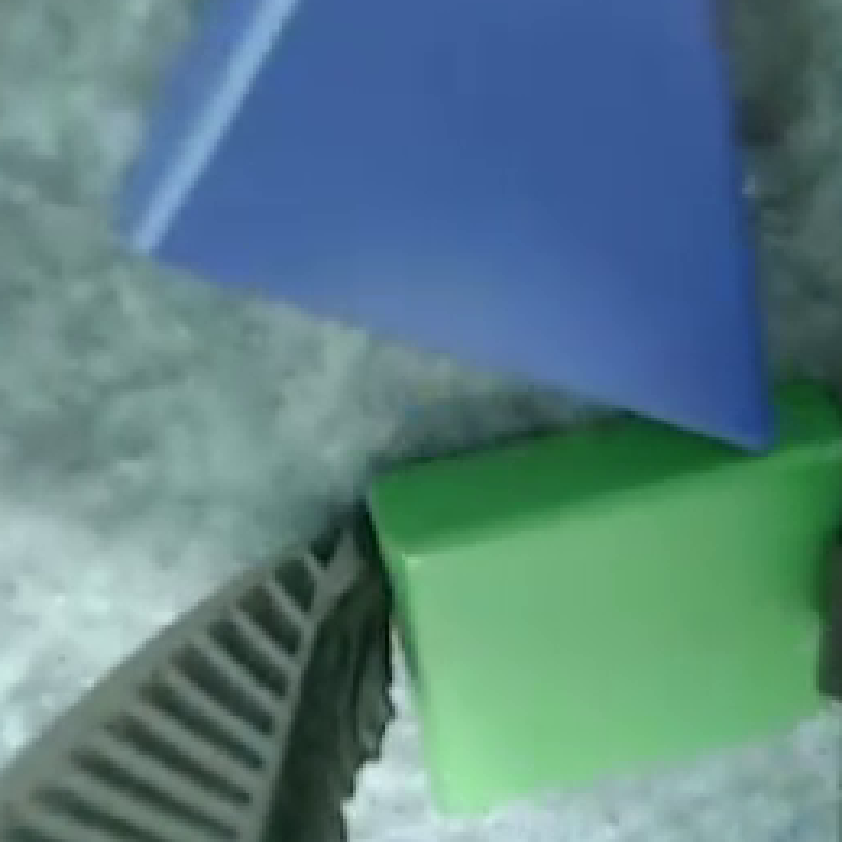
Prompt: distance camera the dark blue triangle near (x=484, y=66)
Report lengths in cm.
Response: 7.7

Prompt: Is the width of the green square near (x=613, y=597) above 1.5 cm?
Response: Yes

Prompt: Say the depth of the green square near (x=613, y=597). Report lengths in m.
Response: 0.110

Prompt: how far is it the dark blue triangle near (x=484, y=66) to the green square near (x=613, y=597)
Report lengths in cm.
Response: 4.8

